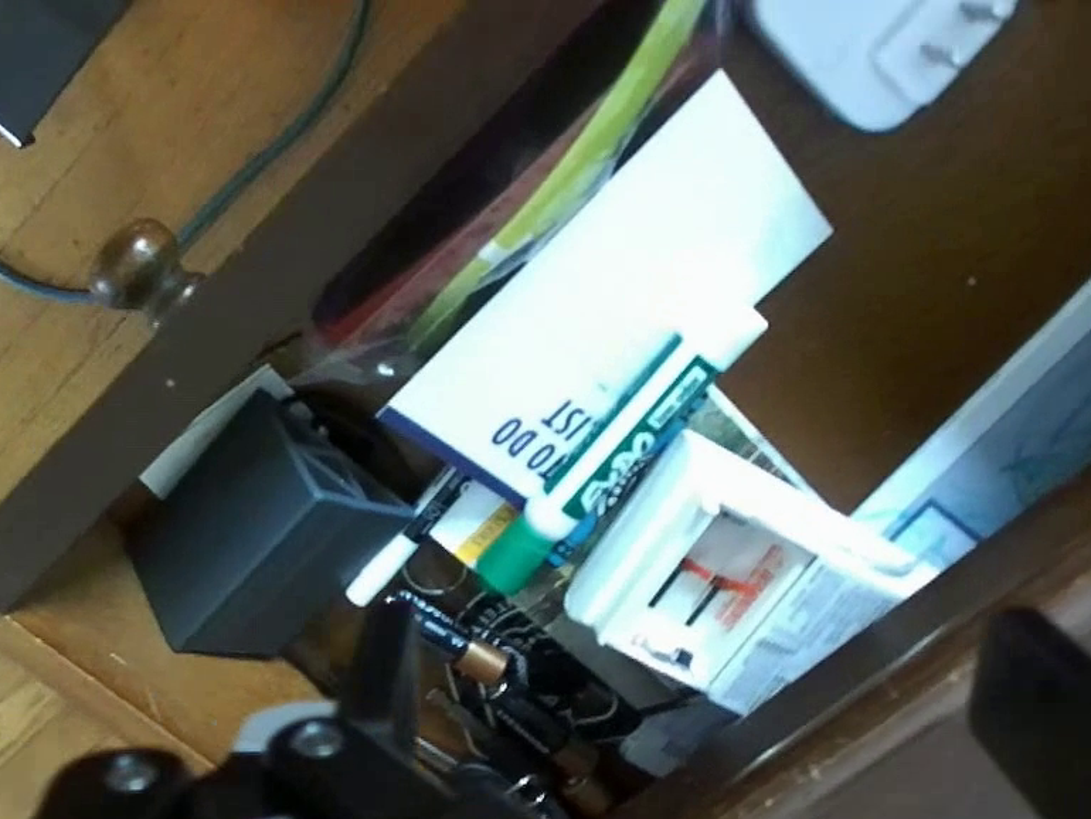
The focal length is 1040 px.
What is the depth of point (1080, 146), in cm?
29.9
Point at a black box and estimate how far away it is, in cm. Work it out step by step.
Location: (255, 530)
Endpoints: (168, 645), (338, 451)
Span in the image = sqrt((338 - 168)^2 + (645 - 451)^2) = 258 px
Physical span: about 8.2 cm
Depth = focal length * physical span / span in the image = 1040 * 8.2 / 258 = 33.1 cm
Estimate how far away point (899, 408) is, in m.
0.333
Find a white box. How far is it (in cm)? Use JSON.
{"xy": [734, 567], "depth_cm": 32.2}
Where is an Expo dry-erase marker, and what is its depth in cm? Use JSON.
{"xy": [625, 452], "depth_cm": 31.8}
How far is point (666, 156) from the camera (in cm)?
26.4
